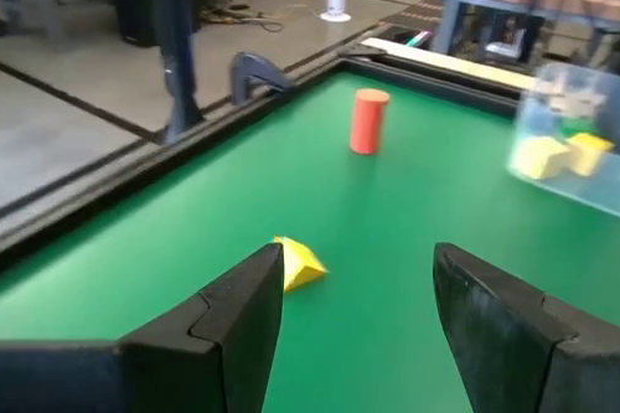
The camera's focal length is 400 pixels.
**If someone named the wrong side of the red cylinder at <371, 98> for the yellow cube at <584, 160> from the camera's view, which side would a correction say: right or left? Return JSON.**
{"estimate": "right"}

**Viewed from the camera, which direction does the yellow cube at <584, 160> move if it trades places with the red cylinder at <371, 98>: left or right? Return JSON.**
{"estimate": "left"}

